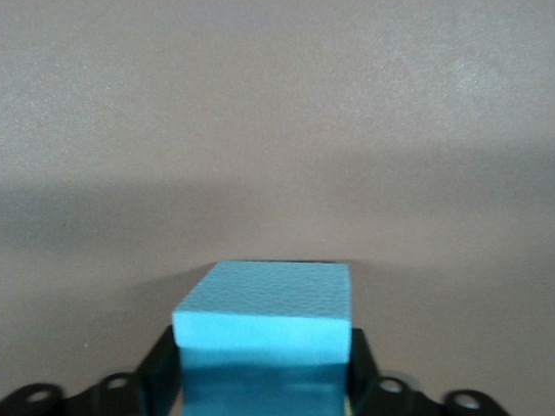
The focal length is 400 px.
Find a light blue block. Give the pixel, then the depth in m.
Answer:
(267,307), 0.134 m

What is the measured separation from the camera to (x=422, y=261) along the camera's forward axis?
0.187 metres

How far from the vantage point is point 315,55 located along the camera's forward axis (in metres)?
0.172

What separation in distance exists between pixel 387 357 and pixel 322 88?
13.4cm

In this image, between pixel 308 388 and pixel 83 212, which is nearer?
pixel 308 388

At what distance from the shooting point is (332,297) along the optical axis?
144 mm

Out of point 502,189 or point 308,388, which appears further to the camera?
point 502,189

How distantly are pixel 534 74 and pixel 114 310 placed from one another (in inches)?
8.75

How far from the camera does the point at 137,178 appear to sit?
17.9 centimetres

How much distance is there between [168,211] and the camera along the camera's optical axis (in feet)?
0.596

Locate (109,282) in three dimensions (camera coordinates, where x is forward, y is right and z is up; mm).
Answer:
(187, -78, -35)

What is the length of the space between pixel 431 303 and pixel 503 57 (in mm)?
118

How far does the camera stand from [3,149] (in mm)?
176

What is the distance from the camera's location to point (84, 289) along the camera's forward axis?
0.614ft

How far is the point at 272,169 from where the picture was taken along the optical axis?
0.589 feet

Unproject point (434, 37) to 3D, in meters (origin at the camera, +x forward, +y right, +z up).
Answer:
(0.171, 0.069, 0.075)

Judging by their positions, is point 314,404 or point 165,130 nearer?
point 314,404

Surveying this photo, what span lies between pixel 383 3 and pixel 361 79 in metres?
0.033
